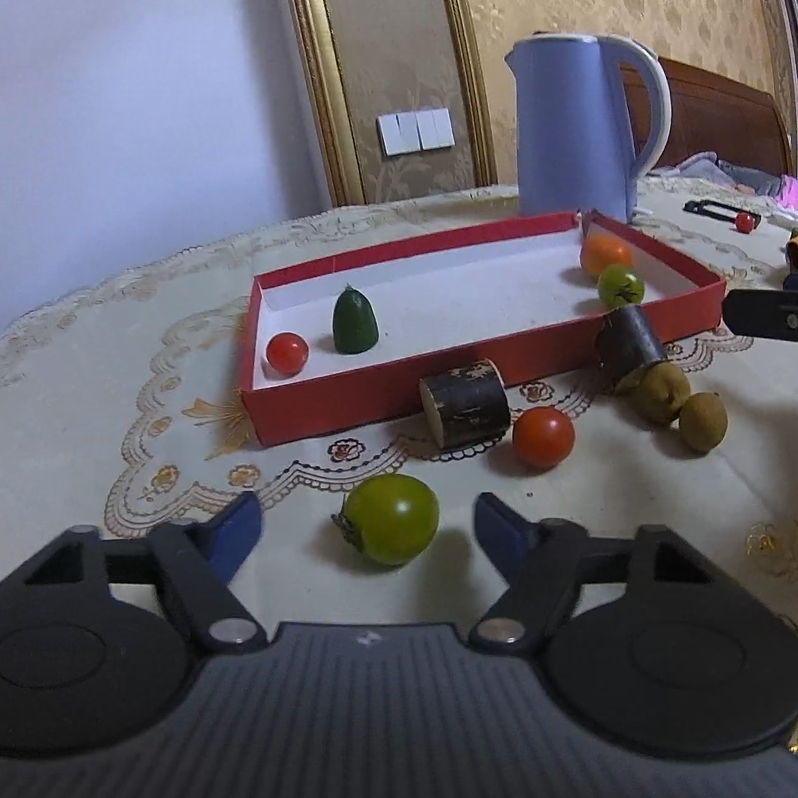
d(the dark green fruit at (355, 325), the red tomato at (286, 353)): 0.05 meters.
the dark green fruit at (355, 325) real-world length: 0.04 meters.
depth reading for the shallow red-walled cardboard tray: 0.22 meters.
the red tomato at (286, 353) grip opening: 0.03 meters.
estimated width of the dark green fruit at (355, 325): 0.03 meters.
